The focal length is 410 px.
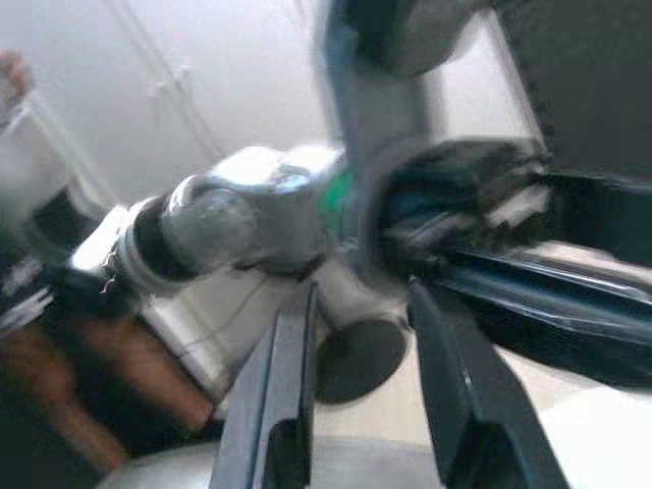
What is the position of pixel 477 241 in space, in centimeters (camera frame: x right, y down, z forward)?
(4.3, 0.2, 11.8)

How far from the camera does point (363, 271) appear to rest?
126 mm

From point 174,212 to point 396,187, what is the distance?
0.16 metres

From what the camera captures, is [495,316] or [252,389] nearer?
[252,389]

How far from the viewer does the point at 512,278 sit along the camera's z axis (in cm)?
9.8

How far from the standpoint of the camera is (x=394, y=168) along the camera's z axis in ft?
0.43

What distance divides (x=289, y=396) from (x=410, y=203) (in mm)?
76

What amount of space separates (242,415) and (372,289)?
70 millimetres

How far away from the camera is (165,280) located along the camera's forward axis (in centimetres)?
26.6

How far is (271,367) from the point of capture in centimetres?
7.5

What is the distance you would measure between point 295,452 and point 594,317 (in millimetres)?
62

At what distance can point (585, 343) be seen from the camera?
0.08 m

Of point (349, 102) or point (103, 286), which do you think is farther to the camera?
point (103, 286)

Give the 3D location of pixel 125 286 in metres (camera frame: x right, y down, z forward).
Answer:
(-0.134, 0.033, 0.272)

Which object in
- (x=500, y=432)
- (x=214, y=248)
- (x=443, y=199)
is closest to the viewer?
(x=500, y=432)

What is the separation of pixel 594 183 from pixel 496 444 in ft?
0.32

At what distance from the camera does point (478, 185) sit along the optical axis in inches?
4.45

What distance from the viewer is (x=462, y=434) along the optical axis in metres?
0.07

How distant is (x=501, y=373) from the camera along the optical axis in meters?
0.07

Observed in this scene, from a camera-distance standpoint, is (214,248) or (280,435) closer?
(280,435)

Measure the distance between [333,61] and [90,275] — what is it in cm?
23.4

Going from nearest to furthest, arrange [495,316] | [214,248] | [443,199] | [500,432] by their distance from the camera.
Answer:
[500,432]
[495,316]
[443,199]
[214,248]

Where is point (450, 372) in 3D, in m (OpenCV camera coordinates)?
(0.023, 0.025, 0.076)
